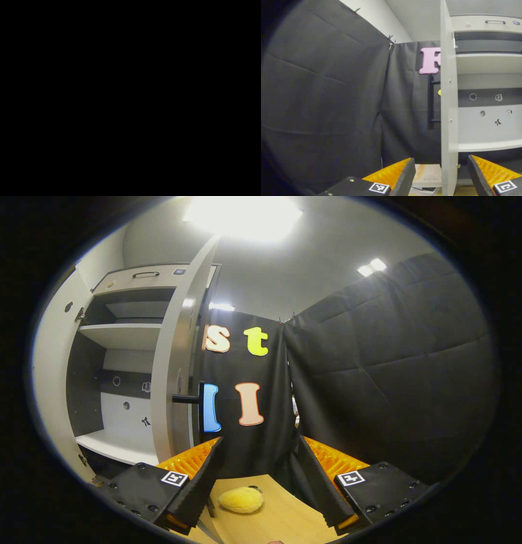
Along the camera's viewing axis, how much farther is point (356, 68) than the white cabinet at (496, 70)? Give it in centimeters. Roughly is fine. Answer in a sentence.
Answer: Taking the white cabinet at (496, 70) as the reference, point (356, 68) is farther away by 49 cm.
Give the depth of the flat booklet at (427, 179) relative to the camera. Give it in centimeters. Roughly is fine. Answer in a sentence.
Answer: The depth at the flat booklet at (427, 179) is 53 cm.
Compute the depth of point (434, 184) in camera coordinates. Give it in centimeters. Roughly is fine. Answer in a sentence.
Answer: From the viewpoint of this photo, point (434, 184) is 47 cm away.
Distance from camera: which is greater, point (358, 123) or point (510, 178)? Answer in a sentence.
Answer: Checking point (358, 123) against point (510, 178), the farther from the camera turns out to be point (358, 123).
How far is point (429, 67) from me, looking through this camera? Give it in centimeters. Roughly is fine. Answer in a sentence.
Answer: Point (429, 67) lies at roughly 116 cm from the camera.
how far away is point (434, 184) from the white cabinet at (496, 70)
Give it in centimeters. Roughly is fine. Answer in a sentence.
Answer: Between the white cabinet at (496, 70) and point (434, 184), the distance is 83 cm.
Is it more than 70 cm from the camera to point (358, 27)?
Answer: yes
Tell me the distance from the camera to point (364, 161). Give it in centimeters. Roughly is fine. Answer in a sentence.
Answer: Point (364, 161) lies at roughly 89 cm from the camera.
